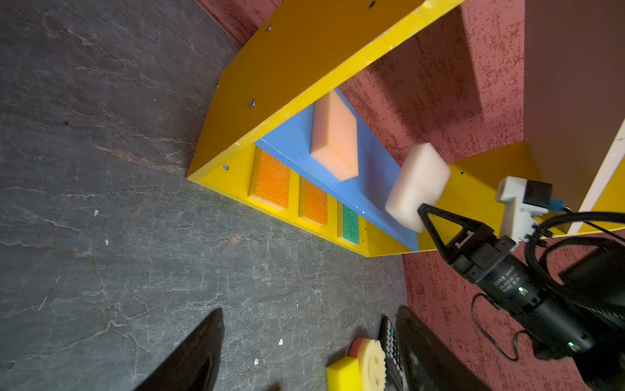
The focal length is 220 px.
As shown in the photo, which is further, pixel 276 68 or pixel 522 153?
pixel 522 153

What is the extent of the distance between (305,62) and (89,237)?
254 millimetres

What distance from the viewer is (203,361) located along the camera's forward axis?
78 mm

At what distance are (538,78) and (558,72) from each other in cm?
5.8

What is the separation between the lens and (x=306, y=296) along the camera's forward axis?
413mm

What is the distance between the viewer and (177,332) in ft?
0.807

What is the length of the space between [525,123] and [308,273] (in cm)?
50.0

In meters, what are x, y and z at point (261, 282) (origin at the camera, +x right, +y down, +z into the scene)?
(-0.076, 0.130, 0.346)

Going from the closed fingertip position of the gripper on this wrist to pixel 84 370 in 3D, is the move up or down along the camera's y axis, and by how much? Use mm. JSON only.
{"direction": "down", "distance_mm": 91}

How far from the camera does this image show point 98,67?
0.819 feet

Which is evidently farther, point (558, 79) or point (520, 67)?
point (520, 67)

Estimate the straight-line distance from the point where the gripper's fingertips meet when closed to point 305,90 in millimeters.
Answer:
145

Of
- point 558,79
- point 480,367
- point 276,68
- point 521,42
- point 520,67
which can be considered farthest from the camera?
point 480,367

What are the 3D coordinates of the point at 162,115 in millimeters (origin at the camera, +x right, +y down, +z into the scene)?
(-196, -98, 291)

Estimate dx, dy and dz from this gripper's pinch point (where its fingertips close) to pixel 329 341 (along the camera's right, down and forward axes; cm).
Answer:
(3.9, 21.8, 33.6)

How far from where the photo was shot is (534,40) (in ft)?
0.941

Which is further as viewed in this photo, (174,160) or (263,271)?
(263,271)

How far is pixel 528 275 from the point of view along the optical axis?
0.256 metres

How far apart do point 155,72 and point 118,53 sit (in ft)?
0.126

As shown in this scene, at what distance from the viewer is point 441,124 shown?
60.4 cm

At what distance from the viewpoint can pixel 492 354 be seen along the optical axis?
64.5 cm

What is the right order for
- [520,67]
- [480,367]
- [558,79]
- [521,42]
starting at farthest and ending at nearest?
1. [480,367]
2. [520,67]
3. [521,42]
4. [558,79]

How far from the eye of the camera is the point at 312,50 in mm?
183

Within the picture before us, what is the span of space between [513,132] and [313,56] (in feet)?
2.339

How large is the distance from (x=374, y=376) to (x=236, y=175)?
46.3 cm

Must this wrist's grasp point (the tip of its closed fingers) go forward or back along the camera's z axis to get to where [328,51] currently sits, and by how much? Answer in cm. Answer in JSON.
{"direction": "forward", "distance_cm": 7.1}

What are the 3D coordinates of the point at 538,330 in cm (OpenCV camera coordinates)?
(25.4, 14.2, 24.5)
